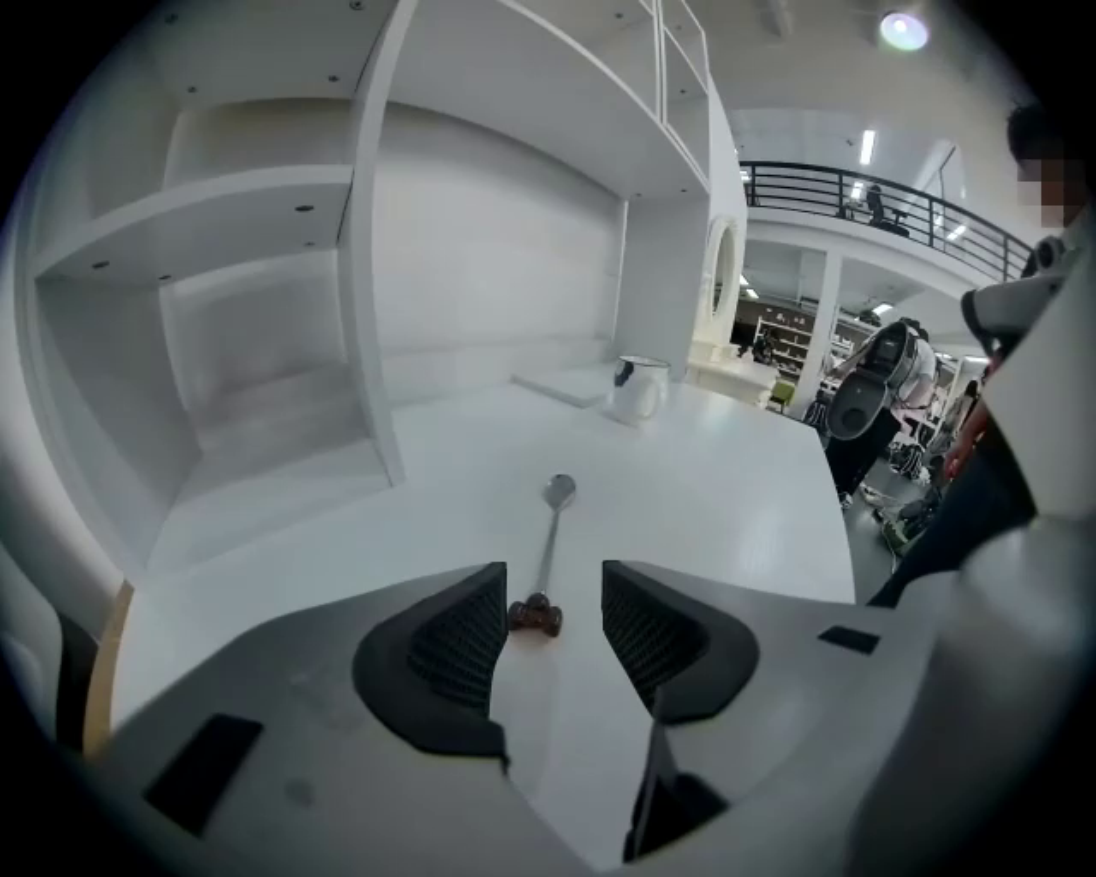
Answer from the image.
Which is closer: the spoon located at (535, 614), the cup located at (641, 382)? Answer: The spoon is closer to the camera.
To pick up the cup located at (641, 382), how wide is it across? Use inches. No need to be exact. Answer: It's about 3 inches across.
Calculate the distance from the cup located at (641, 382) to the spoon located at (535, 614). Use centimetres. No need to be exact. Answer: It's about 29 centimetres.
